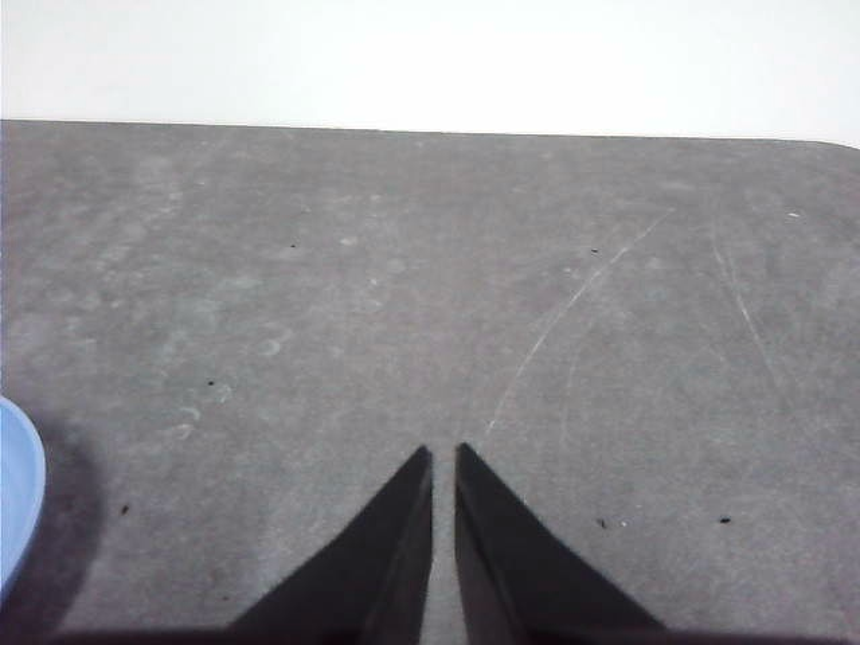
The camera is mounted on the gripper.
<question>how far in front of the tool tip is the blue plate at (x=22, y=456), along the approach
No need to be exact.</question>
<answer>10 centimetres</answer>
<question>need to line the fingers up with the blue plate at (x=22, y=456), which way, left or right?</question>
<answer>Left</answer>
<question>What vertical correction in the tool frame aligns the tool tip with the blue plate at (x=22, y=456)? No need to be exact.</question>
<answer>7 centimetres down</answer>
